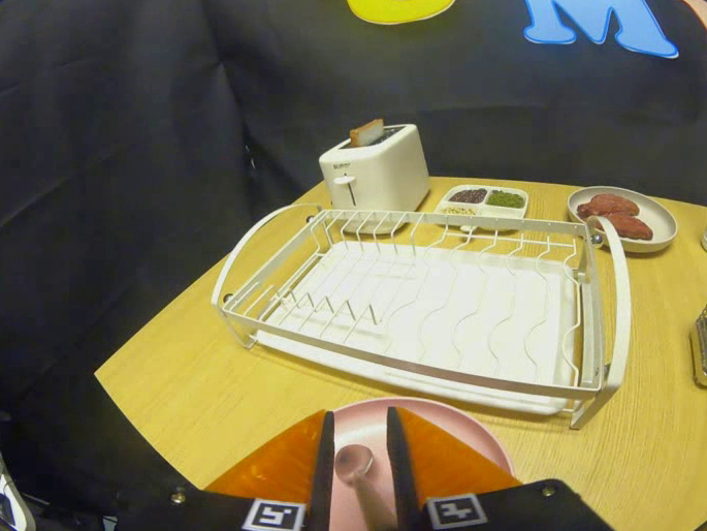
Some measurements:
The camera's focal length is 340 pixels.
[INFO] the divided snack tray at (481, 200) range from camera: 58.7 centimetres
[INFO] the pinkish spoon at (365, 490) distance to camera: 20.9 centimetres
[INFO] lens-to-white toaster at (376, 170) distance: 49.3 centimetres
